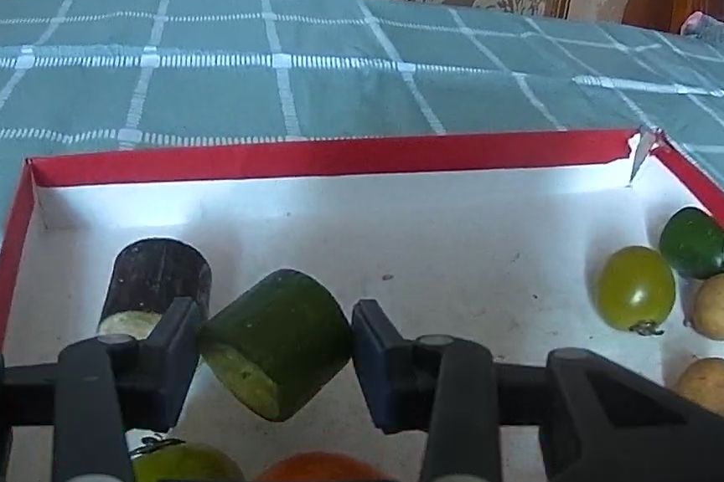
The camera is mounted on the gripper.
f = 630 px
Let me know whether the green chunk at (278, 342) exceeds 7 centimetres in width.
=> nope
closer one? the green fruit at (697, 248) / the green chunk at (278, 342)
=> the green chunk
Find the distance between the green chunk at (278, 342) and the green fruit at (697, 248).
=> around 21.1 centimetres
